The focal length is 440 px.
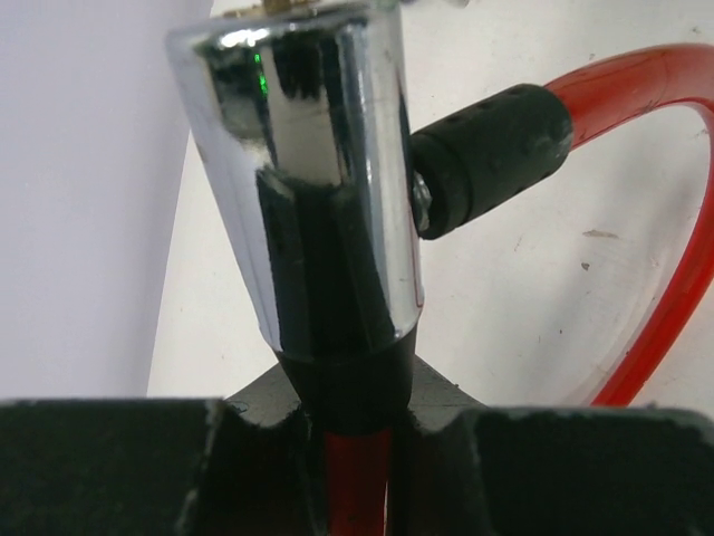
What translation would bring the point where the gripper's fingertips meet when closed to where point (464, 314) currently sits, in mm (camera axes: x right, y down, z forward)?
(63, 7, 110)

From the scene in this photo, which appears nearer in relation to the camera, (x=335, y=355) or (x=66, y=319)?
(x=335, y=355)

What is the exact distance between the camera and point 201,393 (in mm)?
512

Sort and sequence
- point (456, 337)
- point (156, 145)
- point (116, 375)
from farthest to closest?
point (116, 375) → point (156, 145) → point (456, 337)

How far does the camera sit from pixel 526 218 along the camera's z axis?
0.759ft

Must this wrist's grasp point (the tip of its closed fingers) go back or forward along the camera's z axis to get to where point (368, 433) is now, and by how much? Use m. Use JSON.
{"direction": "back", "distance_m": 0.075}

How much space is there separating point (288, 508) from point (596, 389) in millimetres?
194

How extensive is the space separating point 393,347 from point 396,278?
0.01 m

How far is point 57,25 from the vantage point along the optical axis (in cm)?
42.2

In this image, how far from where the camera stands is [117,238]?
0.55 metres

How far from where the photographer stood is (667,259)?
187 mm

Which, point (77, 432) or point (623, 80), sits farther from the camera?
point (623, 80)

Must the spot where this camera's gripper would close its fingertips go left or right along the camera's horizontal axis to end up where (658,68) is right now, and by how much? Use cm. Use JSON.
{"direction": "right", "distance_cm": 5.7}

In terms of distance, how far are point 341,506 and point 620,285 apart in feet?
0.57

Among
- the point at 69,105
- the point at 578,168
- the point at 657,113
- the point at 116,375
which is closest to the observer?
the point at 657,113

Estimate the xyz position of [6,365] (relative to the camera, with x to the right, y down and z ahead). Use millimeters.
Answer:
(-427, 113, 526)

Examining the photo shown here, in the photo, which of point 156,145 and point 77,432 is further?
point 156,145

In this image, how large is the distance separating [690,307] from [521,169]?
16.4 centimetres

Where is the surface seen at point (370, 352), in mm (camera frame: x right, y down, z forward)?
(2, 12, 66)

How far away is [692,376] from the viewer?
18.2 centimetres

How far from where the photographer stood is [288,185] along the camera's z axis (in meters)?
0.05

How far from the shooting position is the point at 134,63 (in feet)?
1.56

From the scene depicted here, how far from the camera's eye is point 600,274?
0.21 meters

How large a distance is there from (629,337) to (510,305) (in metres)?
0.06

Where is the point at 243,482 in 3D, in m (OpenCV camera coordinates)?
(-0.011, 0.021, 0.044)

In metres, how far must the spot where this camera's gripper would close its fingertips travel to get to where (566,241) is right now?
0.13
